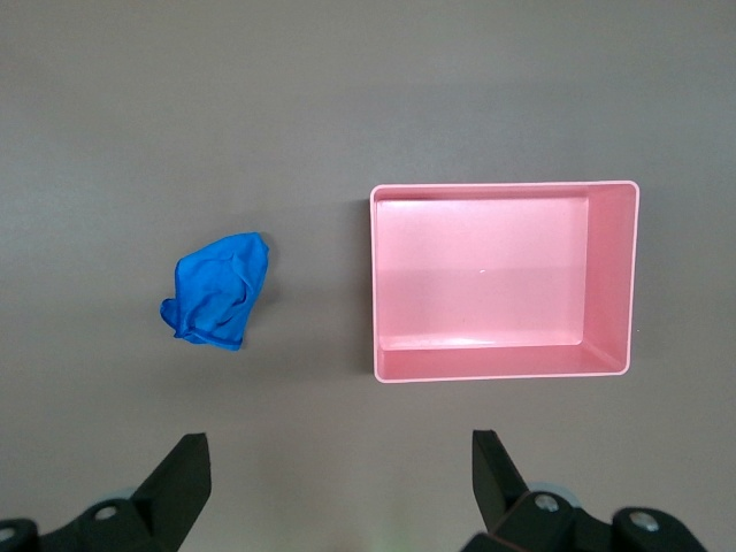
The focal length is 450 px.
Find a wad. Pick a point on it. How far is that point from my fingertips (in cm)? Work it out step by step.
Where the fingertips would meet: at (341, 439), depth ≈ 16.4 cm
Wad: at (219, 290), depth ≈ 58.4 cm
Forward = object depth − fingertip depth = 58.4 − 16.4 = 42.0 cm
Right of the fingertips ≈ -18.9 cm
Down from the fingertips ≈ -4.3 cm
Straight-line distance = √(forward² + right² + down²) = √(42.0² + (-18.9)² + (-4.3)²) = 46.3 cm
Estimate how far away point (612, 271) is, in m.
0.57
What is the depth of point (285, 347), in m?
0.64
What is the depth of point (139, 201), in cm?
61.0
